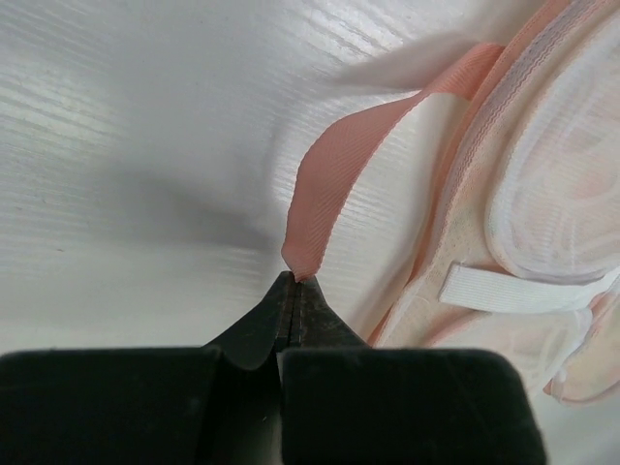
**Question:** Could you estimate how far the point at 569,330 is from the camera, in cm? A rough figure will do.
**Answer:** 24 cm, roughly.

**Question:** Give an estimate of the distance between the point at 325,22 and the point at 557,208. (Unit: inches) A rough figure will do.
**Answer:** ~5 in

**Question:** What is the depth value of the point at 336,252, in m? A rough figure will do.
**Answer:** Depth: 0.17 m.

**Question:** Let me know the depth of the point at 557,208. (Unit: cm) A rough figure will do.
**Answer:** Depth: 18 cm.

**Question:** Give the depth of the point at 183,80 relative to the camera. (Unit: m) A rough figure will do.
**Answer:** 0.11 m.

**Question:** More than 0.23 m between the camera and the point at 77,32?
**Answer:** nope

